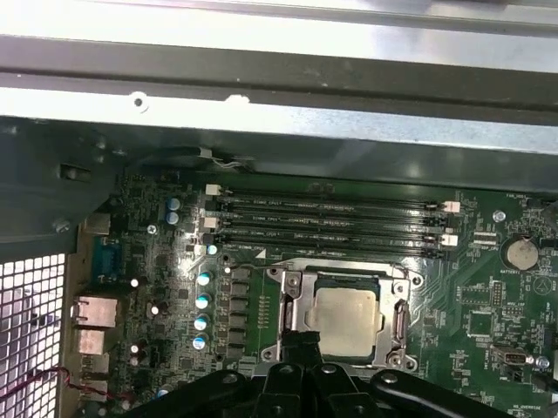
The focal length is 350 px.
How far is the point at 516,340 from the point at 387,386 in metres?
0.179

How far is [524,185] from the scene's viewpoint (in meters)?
0.199

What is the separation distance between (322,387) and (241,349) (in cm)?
13.0

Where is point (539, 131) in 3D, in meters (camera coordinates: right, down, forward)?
(0.061, -0.019, 0.079)

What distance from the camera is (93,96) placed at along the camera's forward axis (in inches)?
3.13

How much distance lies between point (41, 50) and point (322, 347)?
0.204 metres

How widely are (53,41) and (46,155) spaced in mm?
64

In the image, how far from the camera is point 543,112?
7.9cm

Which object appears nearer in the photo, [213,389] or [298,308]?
[213,389]

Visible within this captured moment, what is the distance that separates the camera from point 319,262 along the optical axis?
226 millimetres

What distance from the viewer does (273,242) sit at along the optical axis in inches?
8.93

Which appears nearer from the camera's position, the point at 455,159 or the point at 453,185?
the point at 455,159

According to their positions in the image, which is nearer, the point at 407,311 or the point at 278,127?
the point at 278,127

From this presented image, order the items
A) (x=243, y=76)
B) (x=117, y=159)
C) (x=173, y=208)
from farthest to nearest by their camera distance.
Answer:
(x=173, y=208) > (x=117, y=159) > (x=243, y=76)

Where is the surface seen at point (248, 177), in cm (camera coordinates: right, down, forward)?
(-1.9, -2.3, 22.8)

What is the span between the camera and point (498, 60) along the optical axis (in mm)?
253

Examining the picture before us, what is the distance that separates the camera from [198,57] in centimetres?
7.8

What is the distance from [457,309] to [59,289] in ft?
0.796

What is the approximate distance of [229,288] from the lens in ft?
0.743

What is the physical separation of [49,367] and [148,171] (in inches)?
4.91

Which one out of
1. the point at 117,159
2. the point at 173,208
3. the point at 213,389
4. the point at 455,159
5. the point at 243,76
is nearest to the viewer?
the point at 243,76

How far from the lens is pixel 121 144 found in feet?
0.537

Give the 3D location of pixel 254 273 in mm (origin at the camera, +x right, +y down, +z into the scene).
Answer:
(-15, 40, 228)
